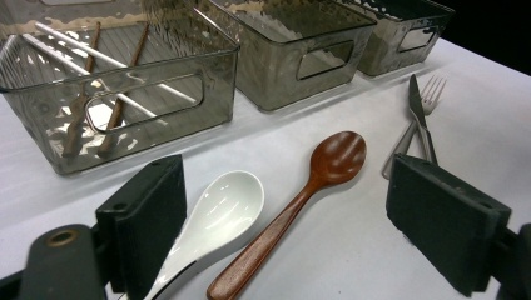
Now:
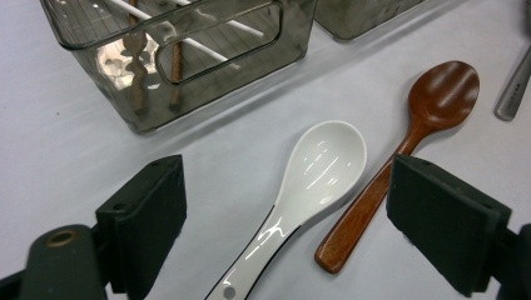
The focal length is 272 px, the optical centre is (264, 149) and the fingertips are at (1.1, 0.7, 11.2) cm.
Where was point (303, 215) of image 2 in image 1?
[199, 252]
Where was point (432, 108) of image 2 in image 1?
[330, 166]
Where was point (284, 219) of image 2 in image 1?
[181, 256]
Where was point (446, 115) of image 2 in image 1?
[339, 172]
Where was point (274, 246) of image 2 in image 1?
[165, 281]
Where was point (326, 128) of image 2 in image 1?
[232, 176]
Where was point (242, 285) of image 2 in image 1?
out of view
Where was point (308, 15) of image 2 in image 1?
[230, 85]
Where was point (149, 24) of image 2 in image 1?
[84, 79]
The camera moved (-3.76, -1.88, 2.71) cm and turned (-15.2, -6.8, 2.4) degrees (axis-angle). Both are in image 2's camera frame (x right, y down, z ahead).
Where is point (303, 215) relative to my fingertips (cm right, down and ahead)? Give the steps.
Match in image 1: (199, 252)
Lens distortion: small
Without the rotation = (199, 252) rotated by (15.2, 6.8, -2.4) degrees = (238, 176)
Parallax in x = 238 - 303 = -65 px
Pixels from centre = 238 - 264 = -26 px
Depth = (focal length * move right - pixels from centre * move ahead) / parallax = (272 * (-3.76) - (-26) * 2.71) / (-65) = (-1022.72 - (-70.46)) / (-65) = -952.26 / (-65) = 14.7 cm
Right of the camera = (x - centre x) * depth / focal length = (303 - 264) * 14.7 / 272 = 2.1 cm
Down from the camera = (y - centre y) * depth / focal length = (215 - 149) * 14.7 / 272 = 3.6 cm
From the fingertips = (right, down, depth) - fingertips = (2.1, 3.6, 14.7) - (1.1, 0.7, 11.2) = (1.0, 2.9, 3.5) cm
Would the fingertips close on that exact spot? no
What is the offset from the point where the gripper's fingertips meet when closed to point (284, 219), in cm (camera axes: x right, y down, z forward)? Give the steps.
Match in image 1: (181, 256)
Lens distortion: small
Without the rotation = (181, 256) rotated by (15.2, 6.8, -2.4) degrees = (222, 180)
Parallax in x = 222 - 284 = -62 px
Pixels from centre = 222 - 264 = -42 px
Depth = (focal length * move right - pixels from centre * move ahead) / parallax = (272 * (-3.76) - (-42) * 2.71) / (-62) = (-1022.72 - (-113.82)) / (-62) = -908.9 / (-62) = 14.7 cm
Right of the camera = (x - centre x) * depth / focal length = (284 - 264) * 14.7 / 272 = 1.1 cm
Down from the camera = (y - centre y) * depth / focal length = (219 - 149) * 14.7 / 272 = 3.8 cm
From the fingertips = (right, down, depth) - fingertips = (1.1, 3.8, 14.7) - (1.1, 0.7, 11.2) = (0.0, 3.1, 3.5) cm
Would the fingertips close on that exact spot? no
